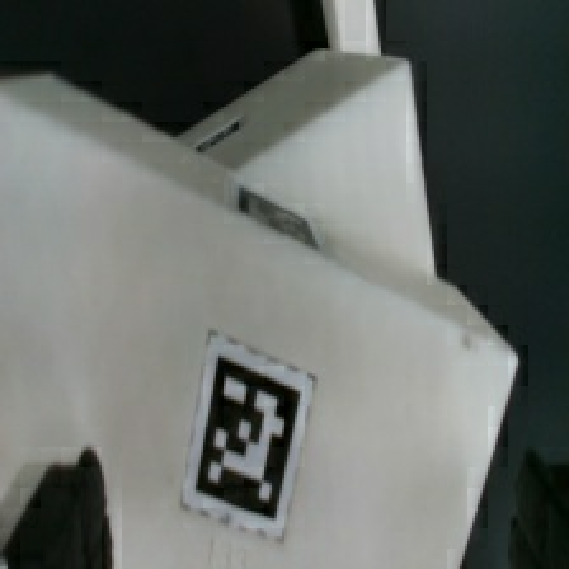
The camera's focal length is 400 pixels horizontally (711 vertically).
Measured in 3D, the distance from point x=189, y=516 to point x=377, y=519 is 4 centimeters.
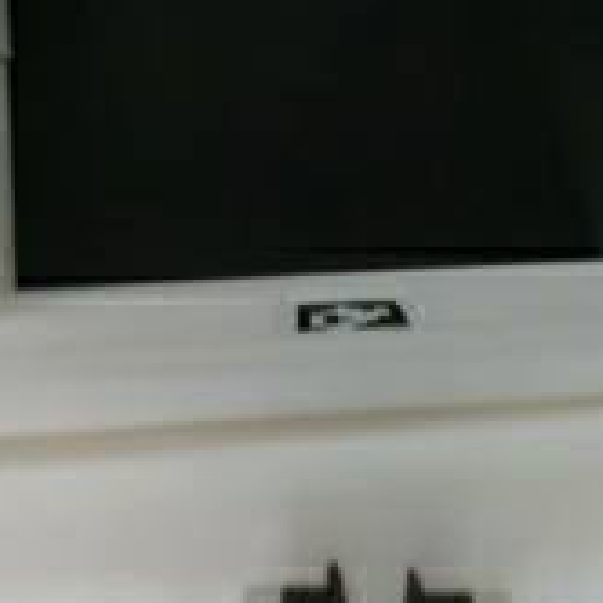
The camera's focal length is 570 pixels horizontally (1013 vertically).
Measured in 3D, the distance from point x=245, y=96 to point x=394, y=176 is 4 centimeters.
